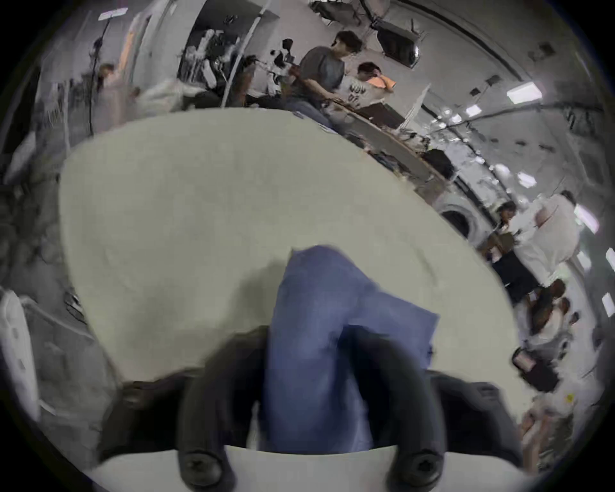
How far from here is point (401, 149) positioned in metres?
1.078

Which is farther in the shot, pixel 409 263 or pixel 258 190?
pixel 409 263

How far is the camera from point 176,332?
109mm

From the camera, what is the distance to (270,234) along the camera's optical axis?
0.704 ft

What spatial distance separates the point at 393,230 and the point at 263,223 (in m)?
0.281

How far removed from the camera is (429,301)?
26.7cm

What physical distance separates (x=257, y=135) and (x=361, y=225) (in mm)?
330

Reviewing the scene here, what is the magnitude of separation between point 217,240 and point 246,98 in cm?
377.4

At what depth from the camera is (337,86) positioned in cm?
114.0

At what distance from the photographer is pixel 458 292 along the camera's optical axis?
0.343 meters

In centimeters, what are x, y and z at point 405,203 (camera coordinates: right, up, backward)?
(34.3, 15.1, -56.9)

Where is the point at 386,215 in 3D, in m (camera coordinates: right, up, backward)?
(0.185, 0.074, -0.400)

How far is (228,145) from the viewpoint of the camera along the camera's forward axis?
0.308m

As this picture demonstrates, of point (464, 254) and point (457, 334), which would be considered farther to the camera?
point (464, 254)

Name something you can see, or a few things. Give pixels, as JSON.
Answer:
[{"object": "blue shirt", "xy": [316, 333]}]

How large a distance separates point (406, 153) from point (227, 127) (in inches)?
47.84

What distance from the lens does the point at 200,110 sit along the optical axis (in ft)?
1.296

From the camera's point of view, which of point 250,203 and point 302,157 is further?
point 302,157
